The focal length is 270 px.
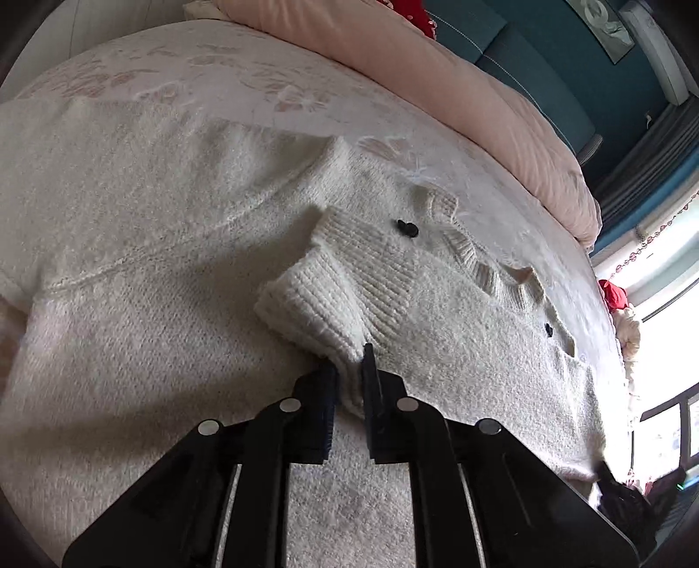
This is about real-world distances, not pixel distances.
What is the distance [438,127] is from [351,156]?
0.36 meters

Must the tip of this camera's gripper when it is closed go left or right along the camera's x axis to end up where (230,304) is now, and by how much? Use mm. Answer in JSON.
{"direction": "left", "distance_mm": 50}

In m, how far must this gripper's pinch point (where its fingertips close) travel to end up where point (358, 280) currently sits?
0.04

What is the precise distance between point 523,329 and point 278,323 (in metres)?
0.19

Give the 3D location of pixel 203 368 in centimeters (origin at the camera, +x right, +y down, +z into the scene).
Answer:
(-5.5, 3.2, 8.8)

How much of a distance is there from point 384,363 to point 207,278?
88mm

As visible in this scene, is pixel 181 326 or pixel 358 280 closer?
pixel 181 326

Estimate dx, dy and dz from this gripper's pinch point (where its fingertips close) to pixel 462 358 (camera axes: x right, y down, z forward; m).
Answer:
(0.066, 0.008, 0.009)

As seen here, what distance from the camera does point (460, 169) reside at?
1.156 feet

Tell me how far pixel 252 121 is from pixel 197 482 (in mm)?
222

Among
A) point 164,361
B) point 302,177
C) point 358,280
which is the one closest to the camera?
point 164,361

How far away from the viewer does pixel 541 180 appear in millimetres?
635

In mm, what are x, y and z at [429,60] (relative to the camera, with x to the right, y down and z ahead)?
(169, -467, 394)

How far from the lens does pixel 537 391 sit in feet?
0.54

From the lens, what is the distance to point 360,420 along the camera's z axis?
0.10 metres

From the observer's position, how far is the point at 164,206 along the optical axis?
0.11 m

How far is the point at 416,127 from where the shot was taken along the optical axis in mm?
362

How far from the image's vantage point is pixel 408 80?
423 millimetres

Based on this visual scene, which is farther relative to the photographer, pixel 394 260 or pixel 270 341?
pixel 394 260

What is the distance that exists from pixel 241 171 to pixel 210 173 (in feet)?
0.07

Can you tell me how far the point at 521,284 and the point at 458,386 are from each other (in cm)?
17.2

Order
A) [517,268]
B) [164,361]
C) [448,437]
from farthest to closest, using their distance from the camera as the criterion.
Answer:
[517,268] → [164,361] → [448,437]

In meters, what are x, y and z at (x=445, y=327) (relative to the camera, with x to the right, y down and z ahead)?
(0.055, 0.024, 0.143)

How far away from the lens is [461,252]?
196mm

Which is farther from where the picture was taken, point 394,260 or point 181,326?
point 394,260

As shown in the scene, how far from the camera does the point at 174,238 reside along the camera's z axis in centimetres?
10.5

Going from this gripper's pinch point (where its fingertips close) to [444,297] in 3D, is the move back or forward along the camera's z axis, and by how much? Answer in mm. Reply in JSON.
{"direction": "forward", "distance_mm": 22}
